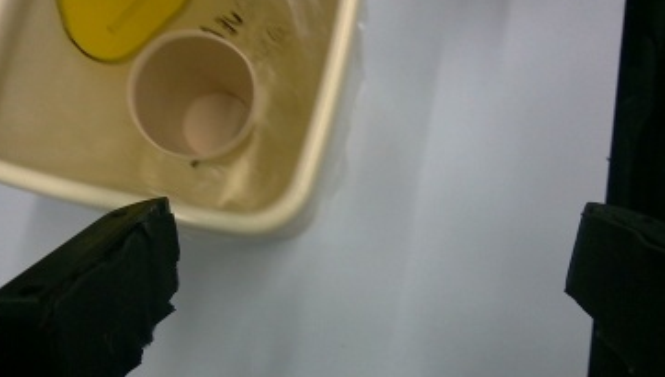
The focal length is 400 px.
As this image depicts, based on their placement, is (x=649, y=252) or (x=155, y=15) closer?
(x=649, y=252)

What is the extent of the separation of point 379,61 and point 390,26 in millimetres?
33

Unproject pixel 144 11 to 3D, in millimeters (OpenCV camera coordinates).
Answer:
(-115, -108, 246)

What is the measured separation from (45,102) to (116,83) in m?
0.048

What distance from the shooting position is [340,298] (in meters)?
0.293

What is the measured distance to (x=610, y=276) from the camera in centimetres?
7.7

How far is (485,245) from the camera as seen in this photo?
0.976 ft

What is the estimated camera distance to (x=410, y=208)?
0.998 ft

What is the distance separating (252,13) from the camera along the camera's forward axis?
251mm

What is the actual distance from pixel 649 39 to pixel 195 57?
34.7cm

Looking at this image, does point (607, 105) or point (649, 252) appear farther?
point (607, 105)

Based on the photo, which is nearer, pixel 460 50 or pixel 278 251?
pixel 278 251

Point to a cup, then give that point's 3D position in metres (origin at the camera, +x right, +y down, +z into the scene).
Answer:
[191, 105], at (-0.105, -0.061, 0.299)

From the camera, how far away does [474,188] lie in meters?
0.305

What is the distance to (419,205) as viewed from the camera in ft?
1.000

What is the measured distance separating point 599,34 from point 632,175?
4.72 inches

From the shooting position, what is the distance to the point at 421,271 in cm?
29.5

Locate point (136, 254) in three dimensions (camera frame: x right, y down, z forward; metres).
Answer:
(-0.037, 0.013, 0.076)
